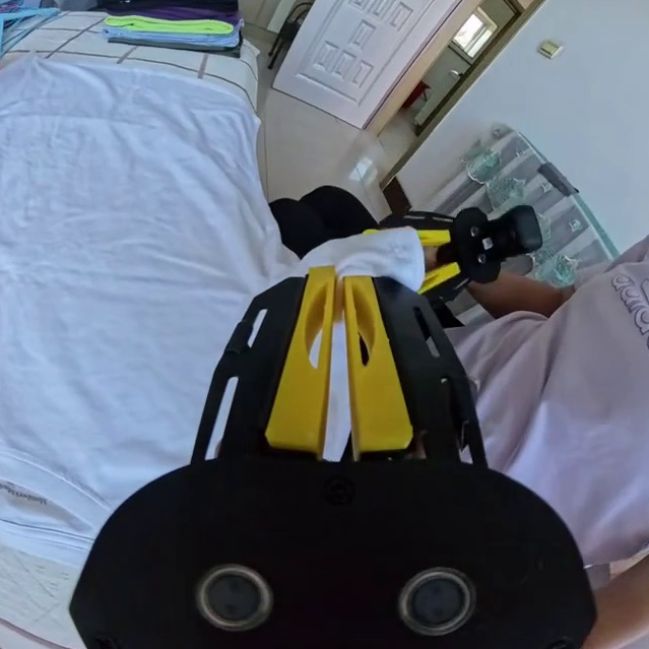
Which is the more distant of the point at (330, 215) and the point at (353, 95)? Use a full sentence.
Given the point at (330, 215) and the point at (353, 95), the farther one from the lens is the point at (353, 95).

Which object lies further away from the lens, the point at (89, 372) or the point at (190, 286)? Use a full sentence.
Of the point at (89, 372) and the point at (190, 286), the camera is farther from the point at (190, 286).

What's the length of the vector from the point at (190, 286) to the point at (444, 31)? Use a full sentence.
The distance from the point at (190, 286) to the point at (444, 31) is 2831 mm.

